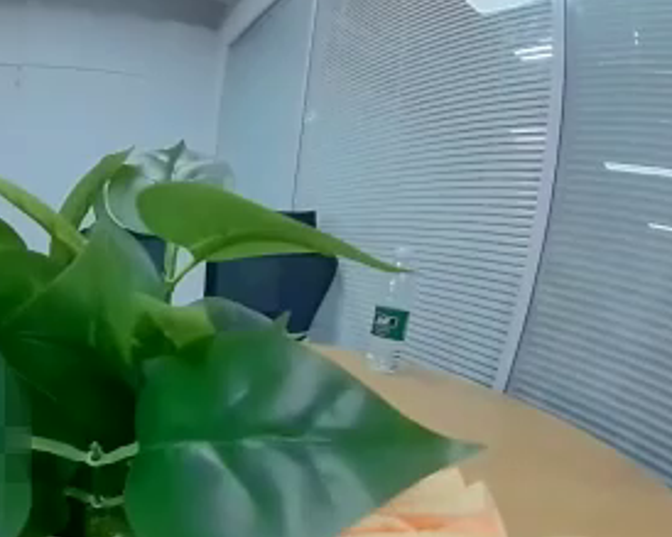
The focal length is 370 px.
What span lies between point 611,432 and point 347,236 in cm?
99.2

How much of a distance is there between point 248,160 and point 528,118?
149.7 cm

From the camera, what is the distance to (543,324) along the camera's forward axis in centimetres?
79.9

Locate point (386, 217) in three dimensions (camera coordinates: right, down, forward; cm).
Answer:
(15.7, -16.3, 123.4)

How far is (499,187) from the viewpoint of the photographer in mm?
945

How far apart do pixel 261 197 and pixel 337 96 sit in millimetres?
636

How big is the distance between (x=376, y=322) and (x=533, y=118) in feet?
2.098

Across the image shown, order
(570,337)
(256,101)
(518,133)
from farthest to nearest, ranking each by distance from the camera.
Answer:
(256,101)
(518,133)
(570,337)

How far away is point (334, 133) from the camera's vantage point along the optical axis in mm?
1493

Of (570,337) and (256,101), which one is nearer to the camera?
(570,337)

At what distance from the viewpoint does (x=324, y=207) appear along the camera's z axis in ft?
4.888

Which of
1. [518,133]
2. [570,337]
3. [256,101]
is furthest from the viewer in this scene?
[256,101]

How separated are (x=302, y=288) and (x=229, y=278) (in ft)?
0.969

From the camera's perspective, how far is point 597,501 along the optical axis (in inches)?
12.77

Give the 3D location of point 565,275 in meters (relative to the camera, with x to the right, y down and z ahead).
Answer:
(0.493, -0.011, 0.786)

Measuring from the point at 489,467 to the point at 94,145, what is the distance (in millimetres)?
2677

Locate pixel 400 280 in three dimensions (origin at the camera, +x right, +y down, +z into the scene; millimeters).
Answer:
(120, 21, 711)

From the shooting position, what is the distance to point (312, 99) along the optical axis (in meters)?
1.637

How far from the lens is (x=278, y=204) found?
1771 millimetres

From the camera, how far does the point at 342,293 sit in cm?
134.8

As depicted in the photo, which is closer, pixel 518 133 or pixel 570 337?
pixel 570 337

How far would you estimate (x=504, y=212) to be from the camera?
92.5 cm
